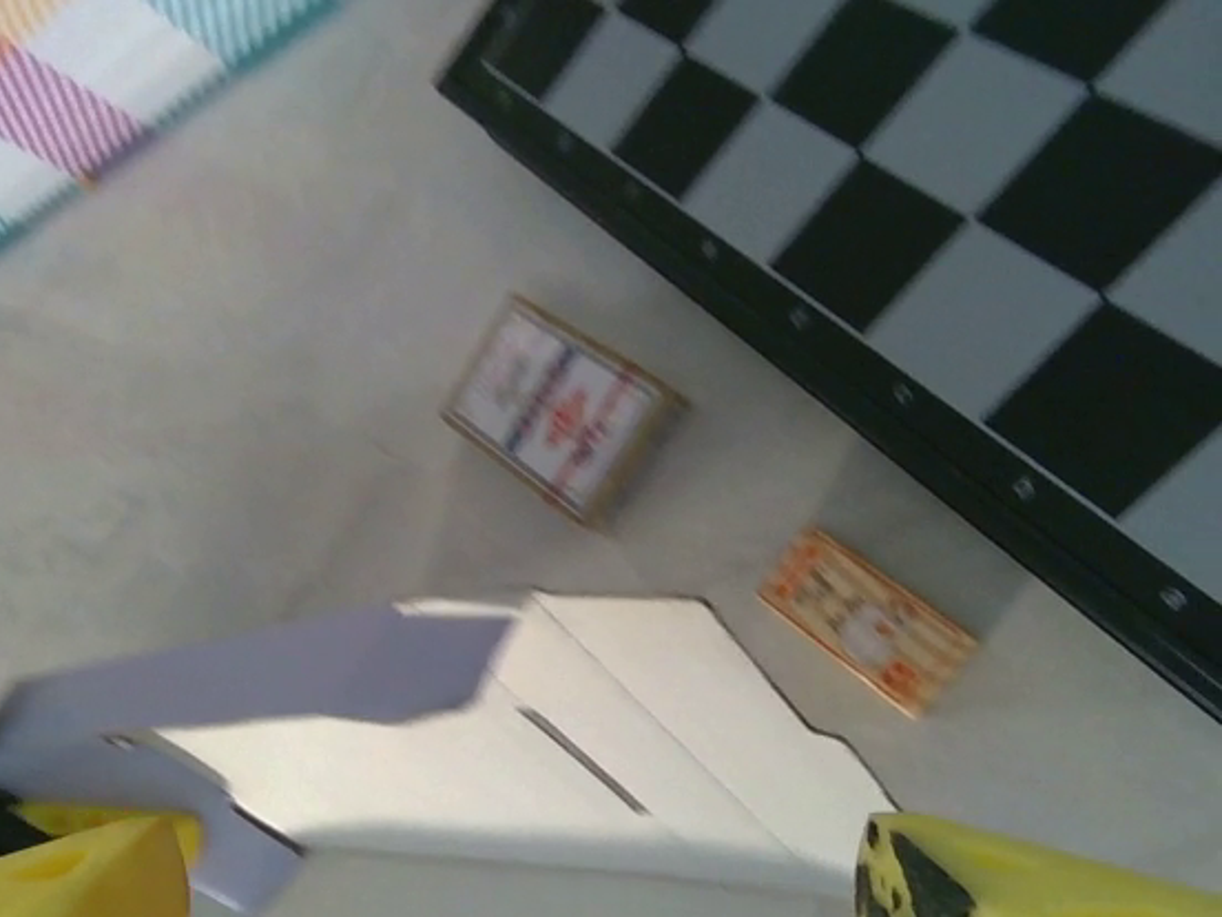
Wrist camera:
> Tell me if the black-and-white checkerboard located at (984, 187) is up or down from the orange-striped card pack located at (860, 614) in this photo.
up
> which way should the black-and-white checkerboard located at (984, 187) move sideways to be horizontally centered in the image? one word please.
left
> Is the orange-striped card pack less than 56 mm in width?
yes
